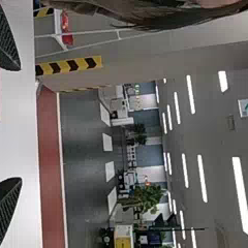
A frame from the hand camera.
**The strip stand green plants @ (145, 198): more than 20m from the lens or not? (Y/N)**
N.

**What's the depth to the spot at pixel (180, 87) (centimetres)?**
It's roughly 819.6cm from the lens.

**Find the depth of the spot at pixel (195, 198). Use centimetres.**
About 747.1cm from the camera.

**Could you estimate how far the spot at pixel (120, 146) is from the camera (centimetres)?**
Looks like 985.2cm.

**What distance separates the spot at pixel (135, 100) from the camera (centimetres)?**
Depth: 969.9cm.

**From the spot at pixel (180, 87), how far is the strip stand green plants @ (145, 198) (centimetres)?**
449.9cm or so.

